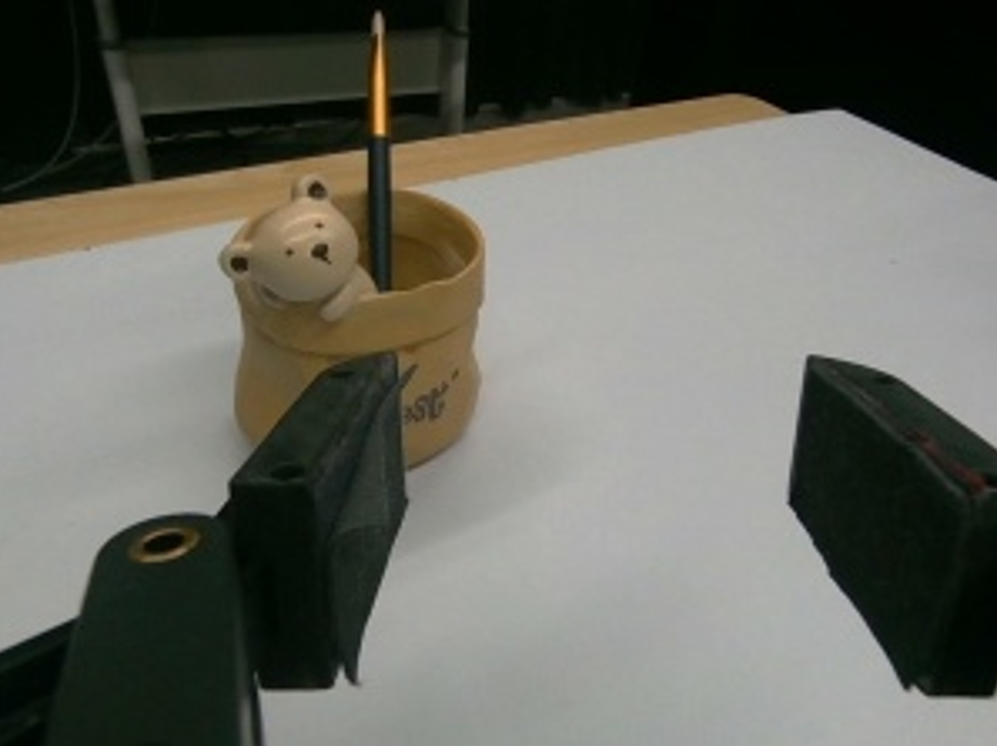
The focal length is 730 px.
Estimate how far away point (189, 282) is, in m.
0.331
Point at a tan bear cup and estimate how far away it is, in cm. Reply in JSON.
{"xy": [312, 312], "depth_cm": 20.2}
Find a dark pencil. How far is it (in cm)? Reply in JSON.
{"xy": [379, 148], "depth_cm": 24.4}
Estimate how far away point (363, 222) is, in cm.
25.8
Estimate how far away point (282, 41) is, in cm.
153.6
